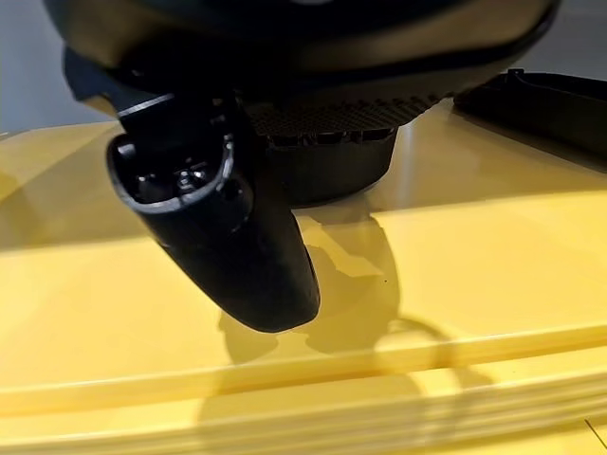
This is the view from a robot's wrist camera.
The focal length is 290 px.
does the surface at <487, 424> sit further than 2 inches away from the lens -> Yes.
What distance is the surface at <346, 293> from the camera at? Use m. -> 0.133 metres.
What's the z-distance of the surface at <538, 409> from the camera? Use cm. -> 10.2 centimetres.
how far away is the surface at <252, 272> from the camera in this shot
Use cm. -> 6.8 centimetres.
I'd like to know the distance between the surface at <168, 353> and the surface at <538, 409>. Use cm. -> 13.9 centimetres.
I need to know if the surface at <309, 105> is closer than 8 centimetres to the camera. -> Yes.
